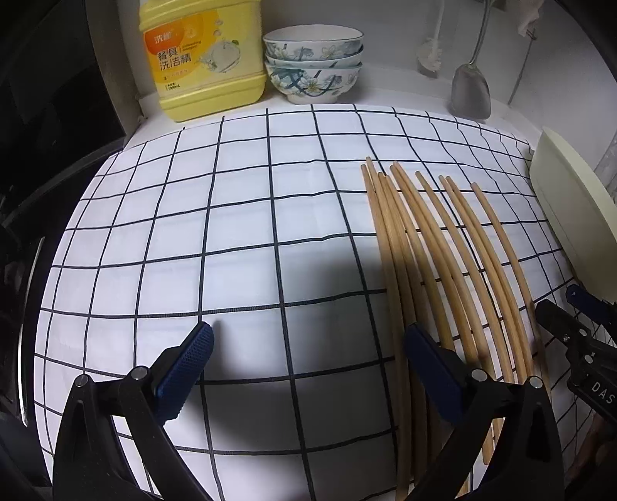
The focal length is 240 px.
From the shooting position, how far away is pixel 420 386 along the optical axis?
10.0cm

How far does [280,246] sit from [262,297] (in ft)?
0.110

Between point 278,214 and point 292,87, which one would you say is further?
point 292,87

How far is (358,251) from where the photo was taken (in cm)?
14.2

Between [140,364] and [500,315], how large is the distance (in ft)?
0.768

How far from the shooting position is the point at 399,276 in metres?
0.132

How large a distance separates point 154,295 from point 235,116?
0.191 m

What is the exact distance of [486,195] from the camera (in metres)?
0.178

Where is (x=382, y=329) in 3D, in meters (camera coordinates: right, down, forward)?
(0.040, 0.038, 0.118)

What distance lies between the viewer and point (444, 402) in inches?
2.41

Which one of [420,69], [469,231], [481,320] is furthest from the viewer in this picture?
[420,69]

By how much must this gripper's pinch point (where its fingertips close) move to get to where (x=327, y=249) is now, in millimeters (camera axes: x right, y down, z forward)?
(12, -40, 12)

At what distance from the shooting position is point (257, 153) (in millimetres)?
187

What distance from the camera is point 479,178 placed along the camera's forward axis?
7.52 inches

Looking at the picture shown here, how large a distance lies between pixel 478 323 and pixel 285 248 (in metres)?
0.131

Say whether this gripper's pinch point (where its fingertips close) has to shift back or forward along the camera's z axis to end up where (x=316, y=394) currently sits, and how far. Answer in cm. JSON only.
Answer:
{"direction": "back", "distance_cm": 2.9}

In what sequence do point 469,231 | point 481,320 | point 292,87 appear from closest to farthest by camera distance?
point 481,320 → point 469,231 → point 292,87

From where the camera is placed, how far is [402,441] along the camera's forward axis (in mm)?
85

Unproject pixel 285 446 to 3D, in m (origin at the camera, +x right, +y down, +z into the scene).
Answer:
(-0.011, 0.090, 0.086)

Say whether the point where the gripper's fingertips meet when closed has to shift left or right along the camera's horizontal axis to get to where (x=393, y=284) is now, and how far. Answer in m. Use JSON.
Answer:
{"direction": "right", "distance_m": 0.049}

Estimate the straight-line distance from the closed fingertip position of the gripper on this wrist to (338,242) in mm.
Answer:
50

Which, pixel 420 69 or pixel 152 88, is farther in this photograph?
pixel 420 69

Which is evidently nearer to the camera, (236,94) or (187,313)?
(187,313)

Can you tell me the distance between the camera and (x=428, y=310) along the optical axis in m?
0.123

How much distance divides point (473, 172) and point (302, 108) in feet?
0.638

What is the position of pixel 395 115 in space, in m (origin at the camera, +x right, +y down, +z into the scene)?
(0.097, -0.160, 0.218)

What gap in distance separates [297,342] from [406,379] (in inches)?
2.39
